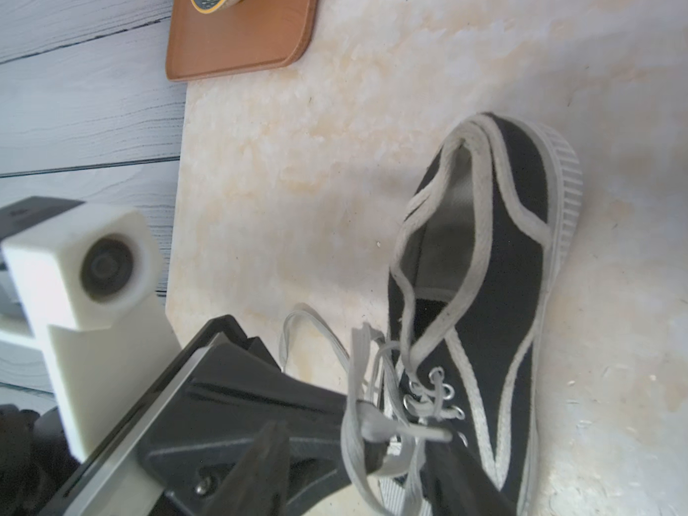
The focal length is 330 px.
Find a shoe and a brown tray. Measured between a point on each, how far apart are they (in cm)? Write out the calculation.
Shoe: pixel (492, 213), depth ≈ 13.3 cm
Brown tray: pixel (253, 37), depth ≈ 37.9 cm
Difference across the image ≈ 26.6 cm
Depth difference = 37.9 - 13.3 = 24.6 cm
Distance = √(difference across the image² + depth difference²) = √(26.6² + 24.6²) = 36.2 cm
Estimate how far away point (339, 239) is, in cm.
29.2
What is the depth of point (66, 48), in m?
0.461
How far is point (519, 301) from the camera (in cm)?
14.1
